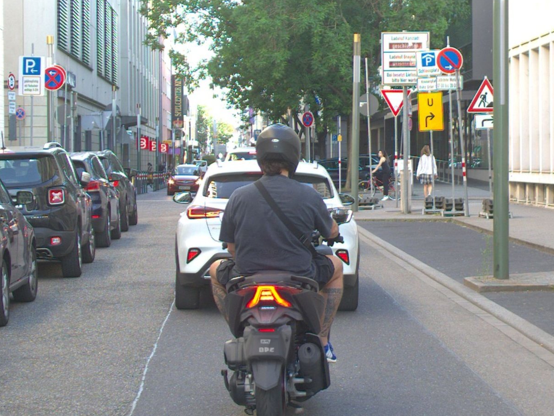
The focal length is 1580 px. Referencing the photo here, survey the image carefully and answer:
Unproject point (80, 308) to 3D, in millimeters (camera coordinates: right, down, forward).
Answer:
(-1993, 1011, 16078)

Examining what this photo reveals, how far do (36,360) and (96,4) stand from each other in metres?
58.2

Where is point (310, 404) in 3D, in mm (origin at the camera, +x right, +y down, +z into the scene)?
(184, 1056, 8535)

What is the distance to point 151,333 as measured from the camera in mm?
13644

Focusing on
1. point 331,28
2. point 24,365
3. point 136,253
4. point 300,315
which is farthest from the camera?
point 331,28

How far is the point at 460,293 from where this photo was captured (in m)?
18.2

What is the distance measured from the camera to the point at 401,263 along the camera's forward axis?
22879 mm

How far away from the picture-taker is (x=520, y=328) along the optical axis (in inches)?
567

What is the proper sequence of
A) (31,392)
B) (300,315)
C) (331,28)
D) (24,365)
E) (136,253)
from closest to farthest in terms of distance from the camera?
1. (300,315)
2. (31,392)
3. (24,365)
4. (136,253)
5. (331,28)

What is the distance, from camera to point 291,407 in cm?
849

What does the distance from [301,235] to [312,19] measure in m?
46.5

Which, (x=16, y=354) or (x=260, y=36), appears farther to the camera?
(x=260, y=36)

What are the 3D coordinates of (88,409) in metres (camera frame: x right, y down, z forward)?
(-1.14, 1.21, 9.61)

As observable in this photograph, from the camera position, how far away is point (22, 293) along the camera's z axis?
14.6 meters

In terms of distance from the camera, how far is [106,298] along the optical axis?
55.8ft

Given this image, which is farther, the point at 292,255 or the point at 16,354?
the point at 16,354

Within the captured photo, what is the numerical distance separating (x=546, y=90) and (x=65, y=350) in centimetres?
2762

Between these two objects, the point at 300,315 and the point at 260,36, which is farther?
the point at 260,36

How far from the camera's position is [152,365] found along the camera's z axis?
11.8 metres

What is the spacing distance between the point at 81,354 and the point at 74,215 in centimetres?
723

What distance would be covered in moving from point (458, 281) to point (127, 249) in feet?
26.6

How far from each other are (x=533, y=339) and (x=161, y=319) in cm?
355

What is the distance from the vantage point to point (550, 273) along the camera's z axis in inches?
791
